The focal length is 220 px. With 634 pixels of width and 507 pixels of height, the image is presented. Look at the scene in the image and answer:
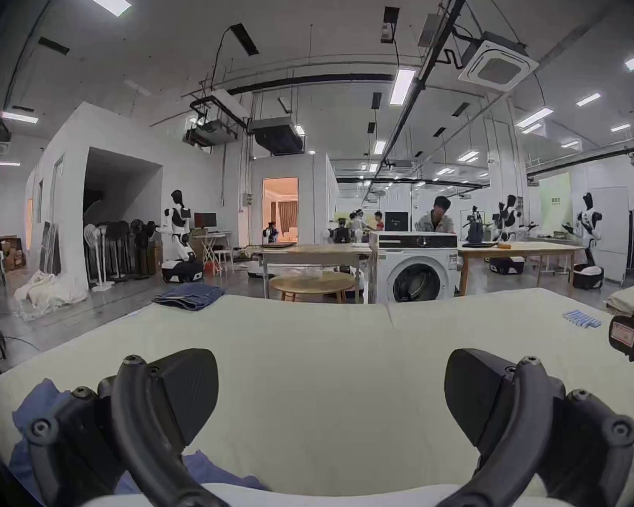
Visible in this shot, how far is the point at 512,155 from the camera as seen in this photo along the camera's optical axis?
435.1 centimetres

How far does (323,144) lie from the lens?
811.9cm

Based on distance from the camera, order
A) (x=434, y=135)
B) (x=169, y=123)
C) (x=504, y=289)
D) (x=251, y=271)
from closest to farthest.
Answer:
(x=504, y=289), (x=251, y=271), (x=169, y=123), (x=434, y=135)

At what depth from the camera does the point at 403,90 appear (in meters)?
3.059

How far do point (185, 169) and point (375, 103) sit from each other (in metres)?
6.248

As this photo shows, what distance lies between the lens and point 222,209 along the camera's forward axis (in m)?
5.798

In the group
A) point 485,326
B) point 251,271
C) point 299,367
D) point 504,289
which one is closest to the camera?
point 299,367

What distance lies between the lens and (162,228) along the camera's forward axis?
9.981ft

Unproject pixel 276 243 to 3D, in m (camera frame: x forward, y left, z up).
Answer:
(1.842, 0.340, 0.080)

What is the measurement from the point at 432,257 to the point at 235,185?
5704mm

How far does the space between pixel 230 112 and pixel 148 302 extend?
4.268m

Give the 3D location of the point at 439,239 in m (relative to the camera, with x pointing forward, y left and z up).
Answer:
(1.333, -0.821, 0.089)

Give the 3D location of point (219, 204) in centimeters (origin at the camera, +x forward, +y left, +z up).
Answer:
(579.7, 279.5, 136.2)

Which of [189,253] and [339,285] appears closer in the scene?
[339,285]

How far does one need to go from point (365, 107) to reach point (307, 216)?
4499 mm

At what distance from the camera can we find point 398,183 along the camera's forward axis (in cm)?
753.0

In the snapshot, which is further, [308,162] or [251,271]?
[308,162]

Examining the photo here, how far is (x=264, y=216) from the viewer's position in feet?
21.646

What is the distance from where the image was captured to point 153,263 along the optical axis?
3757 mm

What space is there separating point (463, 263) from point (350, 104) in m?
7.175

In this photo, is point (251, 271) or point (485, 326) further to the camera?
point (251, 271)

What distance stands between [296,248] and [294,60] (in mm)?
4286

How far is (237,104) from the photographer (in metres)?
3.546
